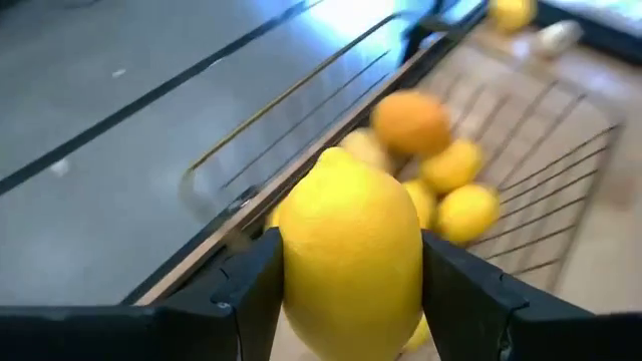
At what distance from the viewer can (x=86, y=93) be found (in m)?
1.568

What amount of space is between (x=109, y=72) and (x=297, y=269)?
2003 mm

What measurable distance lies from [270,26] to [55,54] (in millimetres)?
1158

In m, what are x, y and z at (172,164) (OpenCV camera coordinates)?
(-0.645, -0.081, 1.374)

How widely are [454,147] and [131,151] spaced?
1447mm

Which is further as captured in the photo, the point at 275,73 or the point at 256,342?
the point at 275,73

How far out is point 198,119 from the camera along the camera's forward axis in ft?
4.969

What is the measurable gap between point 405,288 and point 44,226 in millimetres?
1548

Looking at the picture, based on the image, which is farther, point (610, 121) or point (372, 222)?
point (610, 121)

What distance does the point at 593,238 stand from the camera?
335mm

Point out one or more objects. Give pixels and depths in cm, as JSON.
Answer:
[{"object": "yellow lemon", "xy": [351, 246], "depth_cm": 8.0}]

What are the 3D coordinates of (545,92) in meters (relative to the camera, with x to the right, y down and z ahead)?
(0.309, -0.127, 0.449)

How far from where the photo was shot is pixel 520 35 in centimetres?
53.2

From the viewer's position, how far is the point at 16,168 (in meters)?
1.324

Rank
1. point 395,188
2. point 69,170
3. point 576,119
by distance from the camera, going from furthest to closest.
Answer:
point 69,170 > point 576,119 > point 395,188

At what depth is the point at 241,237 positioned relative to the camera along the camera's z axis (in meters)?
0.306

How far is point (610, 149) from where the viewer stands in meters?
0.403

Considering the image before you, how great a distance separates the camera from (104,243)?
117.8cm
